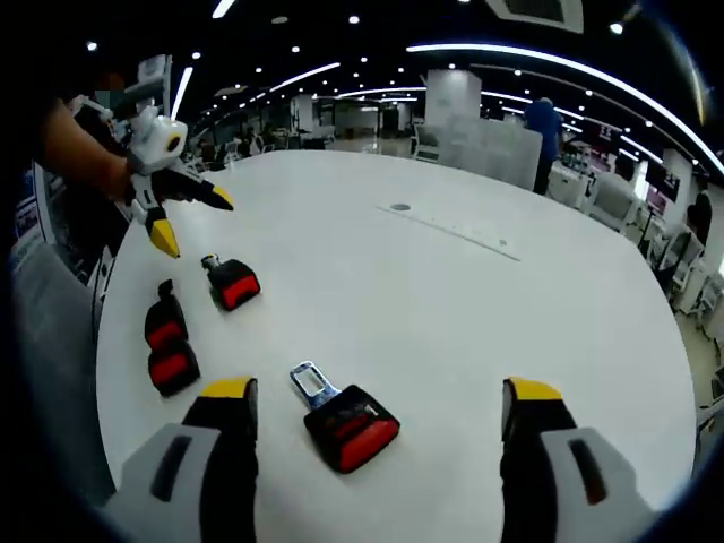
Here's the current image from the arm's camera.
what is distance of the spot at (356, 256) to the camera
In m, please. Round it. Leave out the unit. 0.33
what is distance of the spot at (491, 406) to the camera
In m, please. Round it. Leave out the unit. 0.15
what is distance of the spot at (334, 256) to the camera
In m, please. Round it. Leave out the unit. 0.33
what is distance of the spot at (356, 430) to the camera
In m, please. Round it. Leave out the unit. 0.12
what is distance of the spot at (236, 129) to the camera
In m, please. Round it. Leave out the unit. 4.74
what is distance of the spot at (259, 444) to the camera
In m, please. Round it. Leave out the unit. 0.13
